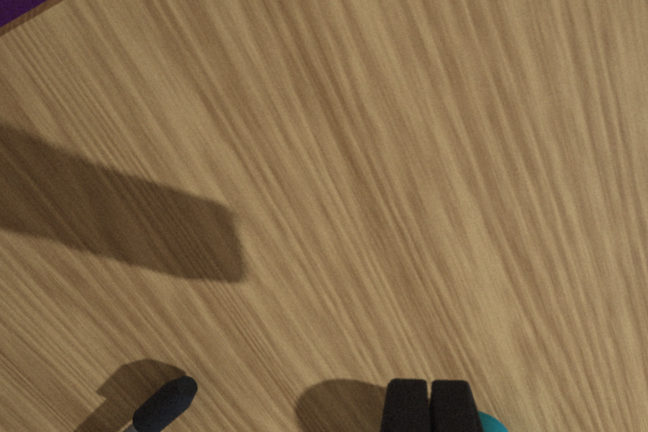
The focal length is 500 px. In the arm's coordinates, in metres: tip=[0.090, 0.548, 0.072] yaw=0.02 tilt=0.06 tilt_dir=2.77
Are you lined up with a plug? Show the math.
Plug: at (155, 413)
Where the gripper would land: (426, 310)
Offset right in the image ≈ -0.085 m
Offset up in the image ≈ -0.041 m
Image right, in the arm's axes = (cos(yaw), sin(yaw)) = (cos(0.02), sin(0.02)) = (1.000, 0.020)
Image up, in the arm's axes = (-sin(yaw), cos(yaw)) = (-0.020, 1.000)
Move = offset right * image right + offset up * image up = -0.085 * (1.000, 0.020) + (-0.041) * (-0.020, 1.000) = (-0.084, -0.043) m
Goal = tip + move = (0.090, 0.548) + (-0.084, -0.043) = (0.006, 0.505) m
Length of the move = sqrt((-0.084)^2 + (-0.043)^2) = 0.094 m
Lined up (within 0.02 m)? 0.094 >= 0.02, so no
